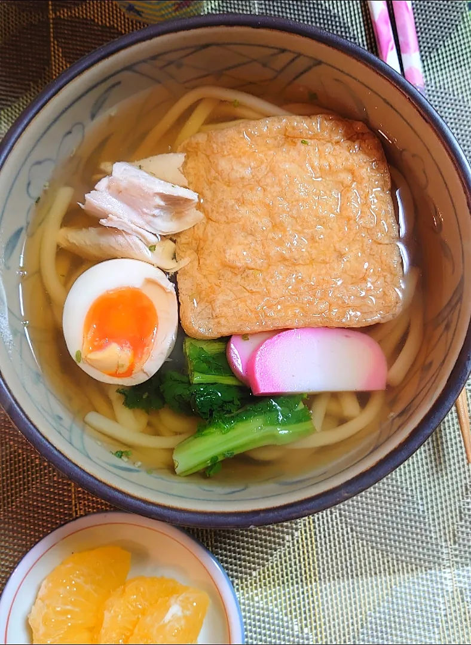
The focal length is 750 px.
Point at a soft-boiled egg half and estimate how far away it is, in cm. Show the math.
Position in the image: (121, 321)
Endpoints: (110, 381), (131, 260)
Size in the image = sqrt((131 - 110)**2 + (381 - 260)**2) = 123 px
True size ~ 5.0 cm
Depth = focal length * true size / size in the image = 750 * 5.0 / 123 = 30.5 cm
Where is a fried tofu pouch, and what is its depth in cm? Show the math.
Position in the image: (288, 229)
Endpoints: (187, 333), (375, 136)
Size in the image = sqrt((375 - 187)**2 + (333 - 136)**2) = 272 px
True size ~ 11.1 cm
Depth = focal length * true size / size in the image = 750 * 11.1 / 272 = 30.6 cm
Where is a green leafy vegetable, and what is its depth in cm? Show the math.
Position in the image: (244, 432)
Endpoints: (173, 459), (308, 409)
Size in the image = sqrt((308 - 173)**2 + (459 - 409)**2) = 144 px
True size ~ 5.7 cm
Depth = focal length * true size / size in the image = 750 * 5.7 / 144 = 29.7 cm
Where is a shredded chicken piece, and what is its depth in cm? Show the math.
Position in the image: (118, 246)
Endpoints: (57, 236), (186, 259)
Size in the image = sqrt((186 - 57)**2 + (259 - 236)**2) = 131 px
True size ~ 5.4 cm
Depth = focal length * true size / size in the image = 750 * 5.4 / 131 = 30.9 cm
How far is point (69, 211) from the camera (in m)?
0.32
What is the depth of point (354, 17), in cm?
32.6
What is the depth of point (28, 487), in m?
0.31
